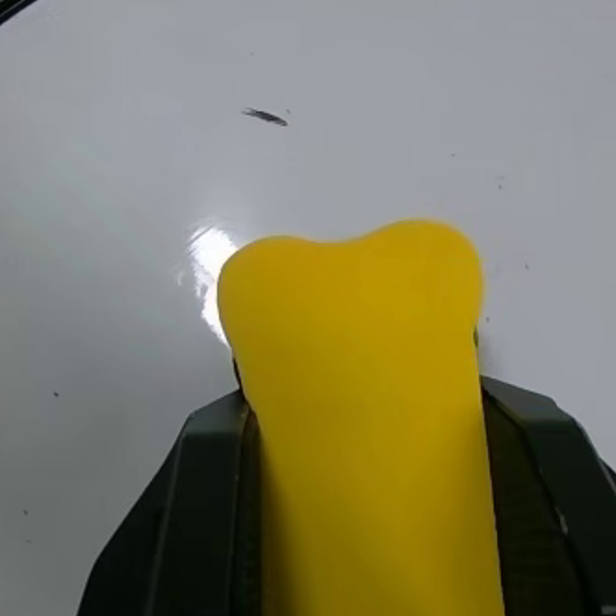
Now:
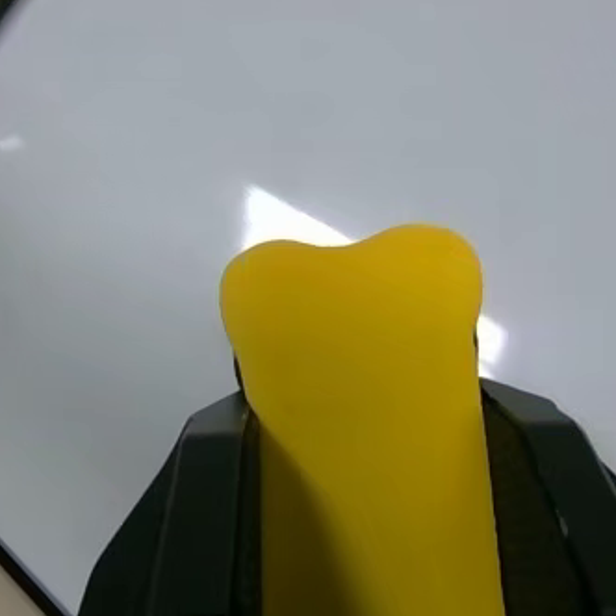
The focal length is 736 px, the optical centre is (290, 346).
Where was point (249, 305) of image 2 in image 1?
moved
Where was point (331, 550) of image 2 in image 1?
moved
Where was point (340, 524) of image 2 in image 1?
moved
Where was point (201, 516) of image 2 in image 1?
on the gripper
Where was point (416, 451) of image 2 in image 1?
moved
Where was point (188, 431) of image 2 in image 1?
on the gripper
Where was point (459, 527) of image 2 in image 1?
moved
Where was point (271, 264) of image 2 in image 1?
moved
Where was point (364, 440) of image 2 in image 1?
moved
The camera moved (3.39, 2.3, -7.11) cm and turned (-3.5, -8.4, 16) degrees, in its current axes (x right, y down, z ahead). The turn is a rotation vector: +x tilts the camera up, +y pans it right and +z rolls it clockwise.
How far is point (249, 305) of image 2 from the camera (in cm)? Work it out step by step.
Match in image 1: it moved, so can't triangulate
Depth by eye: about 9.5 cm
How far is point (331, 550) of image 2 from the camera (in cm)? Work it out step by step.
Match in image 1: it moved, so can't triangulate
Depth by eye: about 8.6 cm
